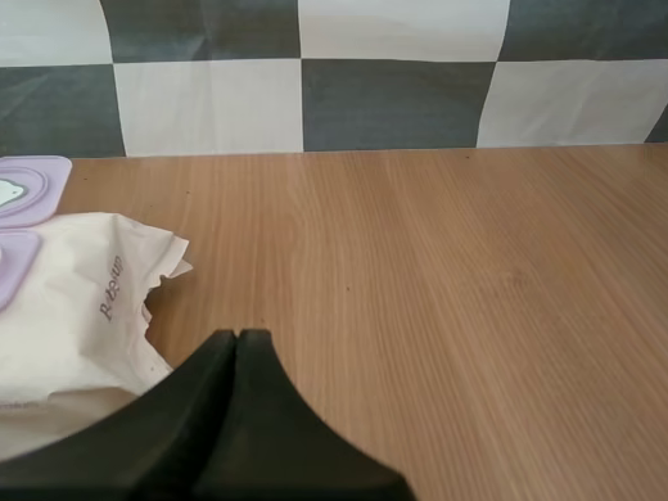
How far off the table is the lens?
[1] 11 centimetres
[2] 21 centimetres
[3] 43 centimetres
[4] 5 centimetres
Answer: 2
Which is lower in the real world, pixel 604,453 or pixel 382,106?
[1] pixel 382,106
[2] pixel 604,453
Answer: 2
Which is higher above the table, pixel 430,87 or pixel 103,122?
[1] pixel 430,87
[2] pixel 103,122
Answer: 1
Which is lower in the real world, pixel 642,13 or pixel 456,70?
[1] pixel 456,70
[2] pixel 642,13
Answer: 1
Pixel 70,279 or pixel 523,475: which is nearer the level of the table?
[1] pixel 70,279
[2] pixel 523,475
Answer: 2
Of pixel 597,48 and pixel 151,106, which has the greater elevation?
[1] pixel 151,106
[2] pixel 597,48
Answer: 2
